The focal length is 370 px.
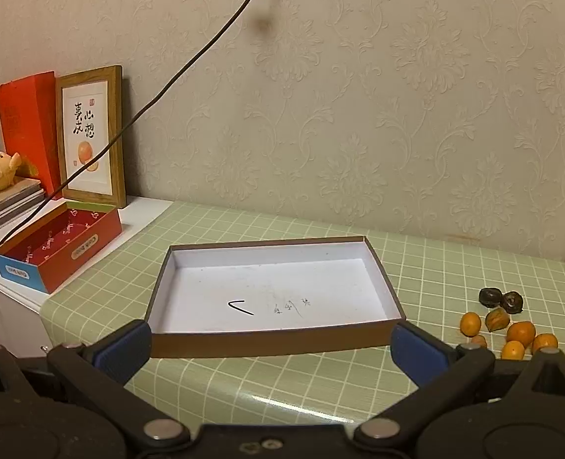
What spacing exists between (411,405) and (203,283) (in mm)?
530

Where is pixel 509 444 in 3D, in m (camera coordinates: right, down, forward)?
(0.041, 0.038, 0.048)

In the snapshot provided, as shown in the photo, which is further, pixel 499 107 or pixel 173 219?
pixel 173 219

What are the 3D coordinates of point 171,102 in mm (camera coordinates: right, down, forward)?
(-247, -286, 763)

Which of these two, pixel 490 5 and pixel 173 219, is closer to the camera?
pixel 490 5

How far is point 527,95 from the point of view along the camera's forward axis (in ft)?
1.680

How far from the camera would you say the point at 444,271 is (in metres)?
0.588

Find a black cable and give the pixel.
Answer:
[160,93]

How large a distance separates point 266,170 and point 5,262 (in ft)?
1.843

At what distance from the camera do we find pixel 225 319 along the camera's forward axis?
0.496 meters

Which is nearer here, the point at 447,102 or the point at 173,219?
the point at 447,102

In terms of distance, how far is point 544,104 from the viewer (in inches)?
19.85

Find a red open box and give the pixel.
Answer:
(60, 245)

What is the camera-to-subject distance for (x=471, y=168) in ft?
2.010

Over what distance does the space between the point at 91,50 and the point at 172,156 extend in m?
0.372

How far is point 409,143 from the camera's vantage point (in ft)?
2.087

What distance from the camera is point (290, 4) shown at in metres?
0.588

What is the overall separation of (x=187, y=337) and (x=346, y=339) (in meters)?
0.194

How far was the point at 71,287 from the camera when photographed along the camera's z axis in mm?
553
